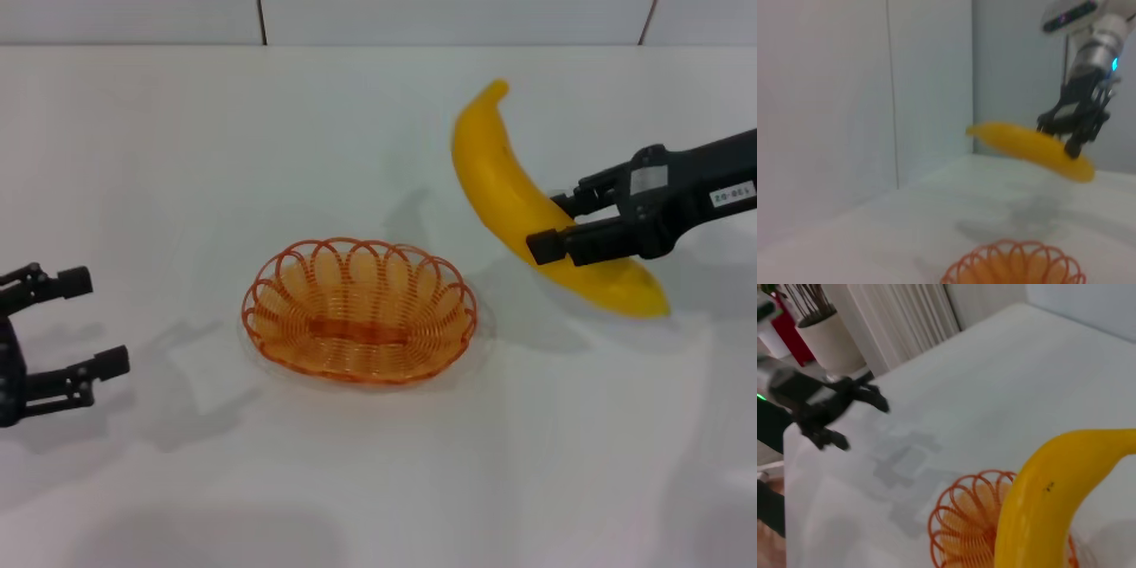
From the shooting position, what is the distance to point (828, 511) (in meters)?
0.517

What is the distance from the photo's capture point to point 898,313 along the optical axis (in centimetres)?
166.9

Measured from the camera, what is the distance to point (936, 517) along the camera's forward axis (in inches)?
16.36

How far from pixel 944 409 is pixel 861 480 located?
7.00 inches

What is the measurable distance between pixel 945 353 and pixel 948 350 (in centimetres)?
1.1

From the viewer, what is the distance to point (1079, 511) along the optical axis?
1.234 ft

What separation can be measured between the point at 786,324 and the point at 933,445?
2854mm

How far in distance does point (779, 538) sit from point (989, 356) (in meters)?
1.409

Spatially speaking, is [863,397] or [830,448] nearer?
[863,397]

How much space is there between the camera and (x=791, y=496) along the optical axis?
580 millimetres

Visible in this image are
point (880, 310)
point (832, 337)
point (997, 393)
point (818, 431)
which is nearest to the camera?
point (818, 431)

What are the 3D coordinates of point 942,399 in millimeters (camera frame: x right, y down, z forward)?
(-14, -48, 632)

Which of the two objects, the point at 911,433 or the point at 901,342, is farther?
the point at 901,342

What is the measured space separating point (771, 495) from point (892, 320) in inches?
35.98

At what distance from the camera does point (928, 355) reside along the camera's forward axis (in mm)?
791

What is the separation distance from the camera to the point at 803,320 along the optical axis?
2.405 m

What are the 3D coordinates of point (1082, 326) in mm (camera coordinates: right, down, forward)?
(240, -181, 655)

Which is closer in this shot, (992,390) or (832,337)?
(992,390)

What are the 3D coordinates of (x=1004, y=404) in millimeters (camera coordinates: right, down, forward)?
(85, -35, 559)

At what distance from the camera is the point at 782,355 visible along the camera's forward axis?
3.373 metres

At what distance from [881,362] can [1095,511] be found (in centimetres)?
166.6

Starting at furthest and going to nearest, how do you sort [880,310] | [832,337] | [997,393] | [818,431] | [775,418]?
[832,337] > [880,310] > [775,418] > [997,393] > [818,431]

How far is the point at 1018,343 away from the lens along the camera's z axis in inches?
27.00
